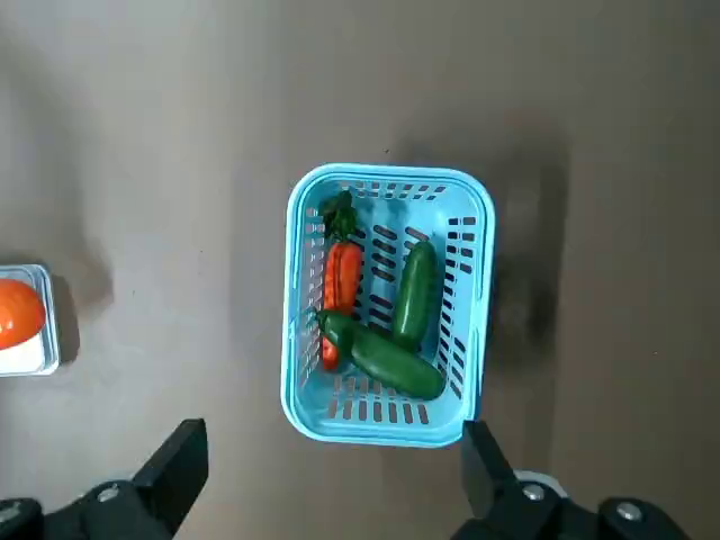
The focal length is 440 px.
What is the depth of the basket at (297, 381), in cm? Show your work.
Actual span ≈ 26.9 cm
Opposite edges: (379, 444), (393, 167)
Span in pixels = √((393 − 379)² + (444 − 167)²) = 277 px
Distance from the camera = focal length × actual span / span in pixels = 440 × 26.9 / 277 = 42.7 cm
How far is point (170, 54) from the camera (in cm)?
54.9
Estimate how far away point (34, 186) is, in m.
0.570
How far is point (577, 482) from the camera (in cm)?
59.9
